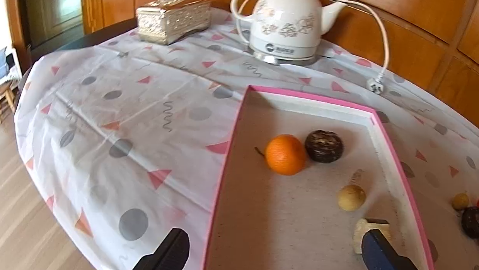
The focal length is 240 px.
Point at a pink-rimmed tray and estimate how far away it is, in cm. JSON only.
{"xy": [218, 189], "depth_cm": 18.3}
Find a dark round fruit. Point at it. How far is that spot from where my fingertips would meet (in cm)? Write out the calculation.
Where the fingertips would meet: pixel (274, 226), depth ≈ 13.1 cm
Dark round fruit: pixel (324, 146), depth ≈ 25.2 cm
Forward = object depth - fingertip depth = 25.2 - 13.1 = 12.1 cm
Right of the fingertips ≈ 5.4 cm
Down from the fingertips ≈ -5.4 cm
Distance = √(forward² + right² + down²) = √(12.1² + 5.4² + (-5.4)²) = 14.3 cm
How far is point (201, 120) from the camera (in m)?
0.289
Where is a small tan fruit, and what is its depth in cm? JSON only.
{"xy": [351, 197], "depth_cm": 21.2}
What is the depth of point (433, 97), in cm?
45.0
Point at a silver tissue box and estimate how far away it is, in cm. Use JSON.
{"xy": [173, 18], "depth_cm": 43.0}
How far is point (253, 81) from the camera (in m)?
0.371
